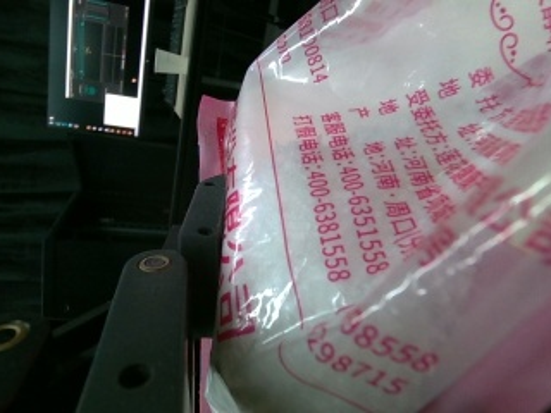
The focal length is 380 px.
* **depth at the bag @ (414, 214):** 9 centimetres.
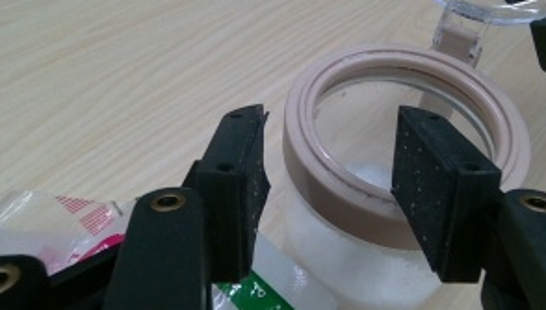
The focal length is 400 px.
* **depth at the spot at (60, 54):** 30 centimetres.
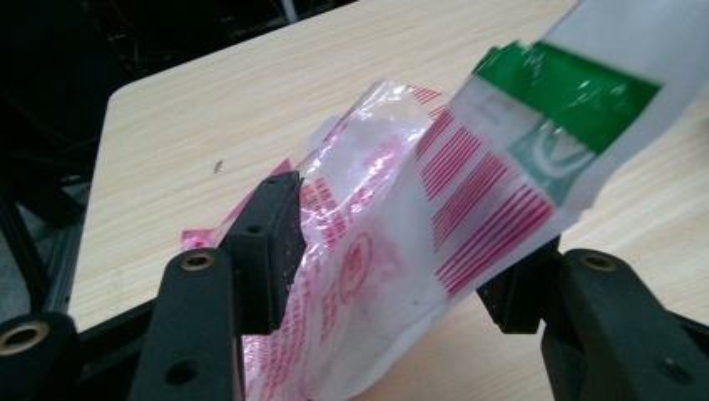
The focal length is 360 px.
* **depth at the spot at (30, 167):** 110 centimetres.
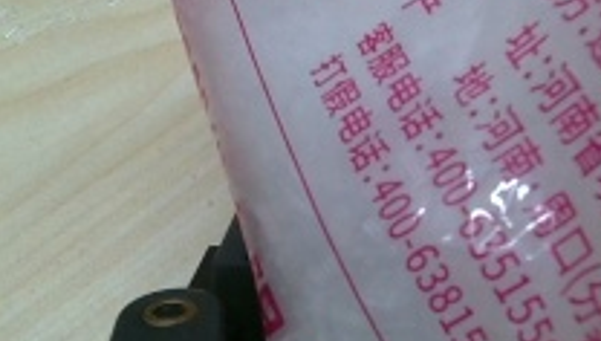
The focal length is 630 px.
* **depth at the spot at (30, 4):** 17 centimetres.
